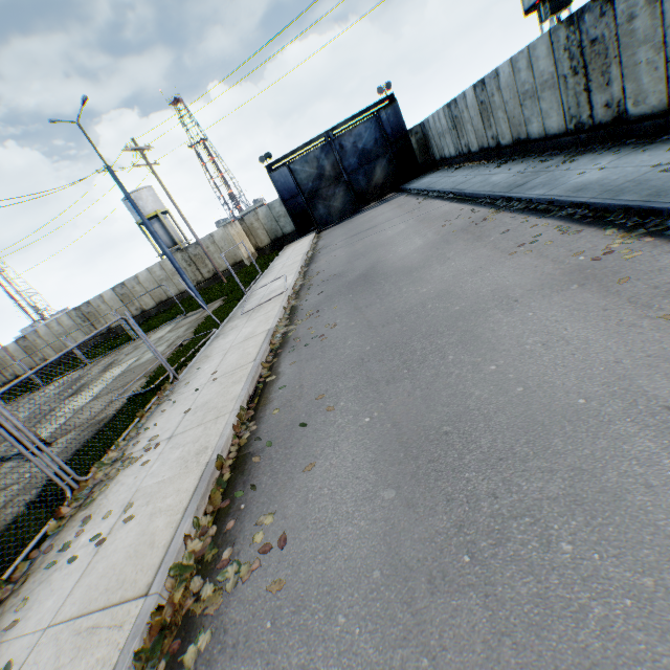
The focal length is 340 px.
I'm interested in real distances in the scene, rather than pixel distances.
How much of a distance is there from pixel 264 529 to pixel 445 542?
1.96 meters

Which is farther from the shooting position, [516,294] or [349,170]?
[349,170]

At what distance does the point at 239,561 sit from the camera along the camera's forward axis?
3422mm

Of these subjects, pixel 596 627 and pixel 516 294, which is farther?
pixel 516 294

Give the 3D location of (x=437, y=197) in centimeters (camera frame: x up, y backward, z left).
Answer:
(666, -1620, -494)

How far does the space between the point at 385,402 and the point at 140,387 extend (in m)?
9.36

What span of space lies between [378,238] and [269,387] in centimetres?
979

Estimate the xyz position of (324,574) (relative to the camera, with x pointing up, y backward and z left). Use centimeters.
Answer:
(-207, -290, 10)

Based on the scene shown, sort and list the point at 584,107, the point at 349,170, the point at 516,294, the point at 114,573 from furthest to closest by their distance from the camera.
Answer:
the point at 349,170 → the point at 584,107 → the point at 516,294 → the point at 114,573

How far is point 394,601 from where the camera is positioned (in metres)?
2.48

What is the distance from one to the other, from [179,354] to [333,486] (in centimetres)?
983

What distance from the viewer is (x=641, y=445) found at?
8.59 ft

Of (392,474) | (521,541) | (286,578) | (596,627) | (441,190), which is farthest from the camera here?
(441,190)

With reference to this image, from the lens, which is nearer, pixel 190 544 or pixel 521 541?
pixel 521 541

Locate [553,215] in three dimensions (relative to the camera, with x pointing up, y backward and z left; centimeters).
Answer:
(268, -748, -487)

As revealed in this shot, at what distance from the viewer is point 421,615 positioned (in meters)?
2.34

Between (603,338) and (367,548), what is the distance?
3.35 metres

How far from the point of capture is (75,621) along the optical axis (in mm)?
3473

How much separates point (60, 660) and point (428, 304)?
6.65m

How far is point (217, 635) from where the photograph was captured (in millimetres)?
2873

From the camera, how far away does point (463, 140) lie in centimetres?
1902

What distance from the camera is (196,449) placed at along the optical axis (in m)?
5.41

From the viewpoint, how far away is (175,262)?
56.5 ft
